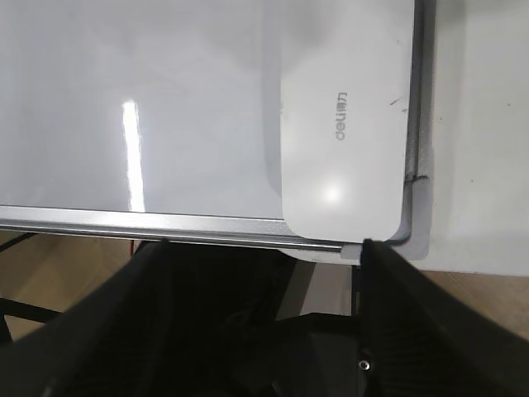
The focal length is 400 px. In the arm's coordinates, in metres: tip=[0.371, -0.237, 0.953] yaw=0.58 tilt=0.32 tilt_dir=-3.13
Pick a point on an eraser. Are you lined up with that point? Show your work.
Eraser: pixel (347, 149)
Spot straight below the gripper: (308, 187)
Gap right in the image ≈ 0.020 m
Gap up in the image ≈ 0.021 m
Image right, in the arm's axes = (cos(yaw), sin(yaw)) = (cos(0.58), sin(0.58)) = (0.836, 0.548)
Image up, in the arm's axes = (-sin(yaw), cos(yaw)) = (-0.548, 0.836)
Move = gap right * image right + gap up * image up = 0.020 * (0.836, 0.548) + 0.021 * (-0.548, 0.836) = (0.005, 0.029) m
Goal = tip + move = (0.371, -0.237) + (0.005, 0.029) = (0.376, -0.208) m
Length of the move = sqrt(0.005^2 + 0.029^2) = 0.029 m
Lined up (within 0.02 m)? 0.029 >= 0.02, so no
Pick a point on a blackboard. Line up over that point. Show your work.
Blackboard: pixel (165, 107)
Spot straight below the gripper: (308, 187)
Gap right in the image ≈ -0.095 m
Gap up in the image ≈ 0.036 m
Image right, in the arm's axes = (cos(yaw), sin(yaw)) = (cos(0.58), sin(0.58)) = (0.836, 0.548)
Image up, in the arm's axes = (-sin(yaw), cos(yaw)) = (-0.548, 0.836)
Move = gap right * image right + gap up * image up = -0.095 * (0.836, 0.548) + 0.036 * (-0.548, 0.836) = (-0.099, -0.022) m
Goal = tip + move = (0.371, -0.237) + (-0.099, -0.022) = (0.272, -0.259) m
Length of the move = sqrt((-0.099)^2 + (-0.022)^2) = 0.101 m
Lined up to begin with (within 0.02 m)? 0.101 >= 0.02, so no
